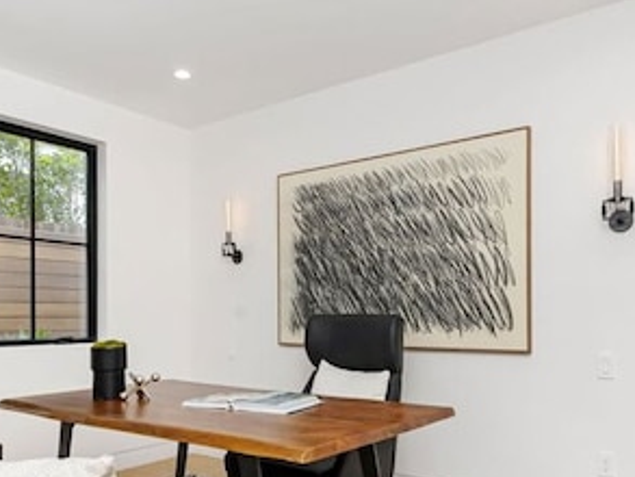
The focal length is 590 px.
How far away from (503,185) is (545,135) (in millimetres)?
304

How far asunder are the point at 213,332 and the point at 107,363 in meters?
1.91

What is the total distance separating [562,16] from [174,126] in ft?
9.35

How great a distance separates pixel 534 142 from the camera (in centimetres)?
303

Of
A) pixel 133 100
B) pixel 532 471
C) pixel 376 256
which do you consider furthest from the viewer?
pixel 133 100

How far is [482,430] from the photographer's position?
302cm

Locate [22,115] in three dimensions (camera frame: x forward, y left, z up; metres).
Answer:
(3.83, 1.77, 0.71)

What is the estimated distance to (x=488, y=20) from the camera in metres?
3.07

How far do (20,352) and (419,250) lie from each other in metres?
2.48

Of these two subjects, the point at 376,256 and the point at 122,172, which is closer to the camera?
the point at 376,256

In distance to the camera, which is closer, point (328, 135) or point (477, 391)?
point (477, 391)

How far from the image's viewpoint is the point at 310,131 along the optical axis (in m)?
3.99

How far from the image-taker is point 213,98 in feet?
13.7

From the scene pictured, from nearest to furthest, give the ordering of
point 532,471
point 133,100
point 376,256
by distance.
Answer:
point 532,471 < point 376,256 < point 133,100

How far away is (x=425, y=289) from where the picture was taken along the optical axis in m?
3.28

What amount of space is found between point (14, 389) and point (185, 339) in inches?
50.3

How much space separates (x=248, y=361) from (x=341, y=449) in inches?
104

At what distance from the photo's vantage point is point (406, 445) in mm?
3297

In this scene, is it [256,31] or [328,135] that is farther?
[328,135]

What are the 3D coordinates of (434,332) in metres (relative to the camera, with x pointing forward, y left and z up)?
(3.23, -0.66, -0.54)

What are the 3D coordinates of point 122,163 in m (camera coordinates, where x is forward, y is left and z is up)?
(4.33, 1.35, 0.49)

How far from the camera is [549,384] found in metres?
2.83

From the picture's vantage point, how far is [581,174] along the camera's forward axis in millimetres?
2863
